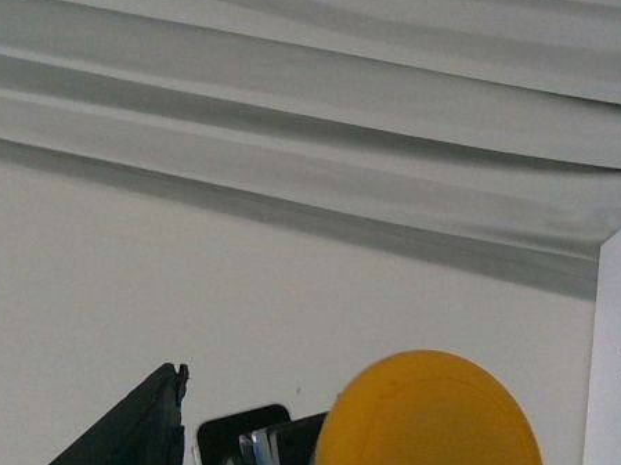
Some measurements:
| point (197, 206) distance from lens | 91.2cm. |
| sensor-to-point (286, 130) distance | 68.4cm. |
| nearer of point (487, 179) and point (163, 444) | Point (163, 444). |
